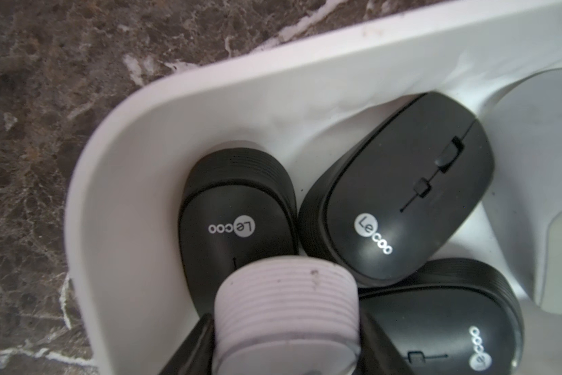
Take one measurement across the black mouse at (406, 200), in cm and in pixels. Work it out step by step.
Real span ≈ 5.5 cm
Edges: (353, 147), (446, 240)
Span in pixels = √((446 − 353)² + (240 − 147)²) = 132 px
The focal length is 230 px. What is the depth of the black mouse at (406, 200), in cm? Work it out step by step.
Depth = focal length × real span / span in pixels = 230 × 5.5 / 132 = 9.6 cm
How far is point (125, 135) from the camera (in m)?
0.066
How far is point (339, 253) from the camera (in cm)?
9.9
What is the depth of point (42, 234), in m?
0.143
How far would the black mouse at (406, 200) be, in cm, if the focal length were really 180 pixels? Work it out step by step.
Depth = focal length × real span / span in pixels = 180 × 5.5 / 132 = 7.5 cm
